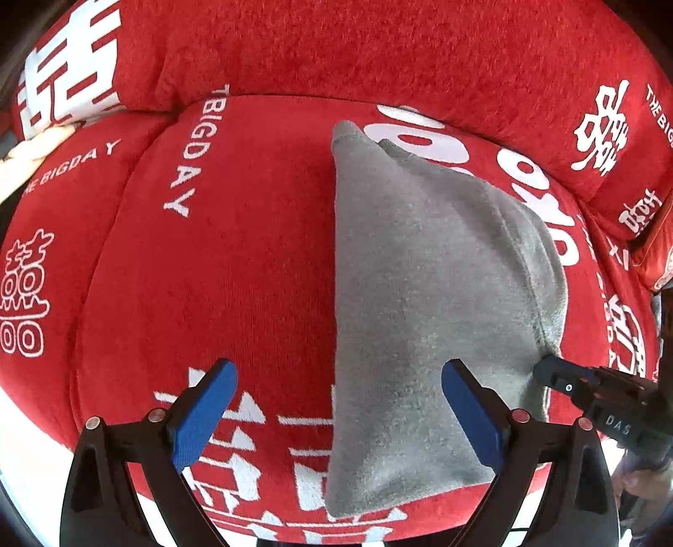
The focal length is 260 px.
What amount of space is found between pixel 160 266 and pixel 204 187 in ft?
0.28

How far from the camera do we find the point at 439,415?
0.13 meters

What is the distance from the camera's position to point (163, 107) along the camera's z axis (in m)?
0.25

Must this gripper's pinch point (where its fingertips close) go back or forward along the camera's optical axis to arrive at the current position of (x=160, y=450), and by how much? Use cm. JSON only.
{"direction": "back", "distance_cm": 7.9}

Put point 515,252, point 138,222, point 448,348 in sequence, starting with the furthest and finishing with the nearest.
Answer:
point 138,222 → point 515,252 → point 448,348

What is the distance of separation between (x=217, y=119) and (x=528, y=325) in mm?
384

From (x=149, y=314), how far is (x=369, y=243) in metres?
0.18

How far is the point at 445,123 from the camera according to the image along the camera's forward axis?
29.1 centimetres

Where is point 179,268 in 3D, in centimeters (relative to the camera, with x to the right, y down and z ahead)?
(-13.2, -1.5, 18.9)

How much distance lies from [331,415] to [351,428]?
0.05 meters

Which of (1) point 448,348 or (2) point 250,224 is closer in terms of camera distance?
(1) point 448,348

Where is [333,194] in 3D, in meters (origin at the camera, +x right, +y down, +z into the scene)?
(-0.004, -0.084, 0.226)

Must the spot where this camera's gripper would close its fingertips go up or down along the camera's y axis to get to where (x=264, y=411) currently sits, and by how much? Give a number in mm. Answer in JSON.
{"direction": "down", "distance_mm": 54}

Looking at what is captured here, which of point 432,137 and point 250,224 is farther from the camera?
point 432,137

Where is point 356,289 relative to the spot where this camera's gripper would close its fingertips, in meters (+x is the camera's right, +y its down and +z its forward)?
(0.011, -0.033, 0.018)

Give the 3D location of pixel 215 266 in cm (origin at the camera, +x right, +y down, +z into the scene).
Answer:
(-9.8, -1.7, 19.2)

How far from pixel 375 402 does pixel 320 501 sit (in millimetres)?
120

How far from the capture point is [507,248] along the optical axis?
6.75 inches

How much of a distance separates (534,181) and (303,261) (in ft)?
1.24

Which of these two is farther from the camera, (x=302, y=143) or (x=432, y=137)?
(x=432, y=137)

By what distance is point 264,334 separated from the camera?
0.597 ft

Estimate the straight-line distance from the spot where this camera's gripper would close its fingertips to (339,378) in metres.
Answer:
0.02

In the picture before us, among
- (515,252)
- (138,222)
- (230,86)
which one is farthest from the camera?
(230,86)

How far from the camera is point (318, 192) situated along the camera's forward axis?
22.4 cm

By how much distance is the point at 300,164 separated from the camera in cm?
23.3

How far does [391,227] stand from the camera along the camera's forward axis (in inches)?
6.18

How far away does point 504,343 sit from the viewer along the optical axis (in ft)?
0.49
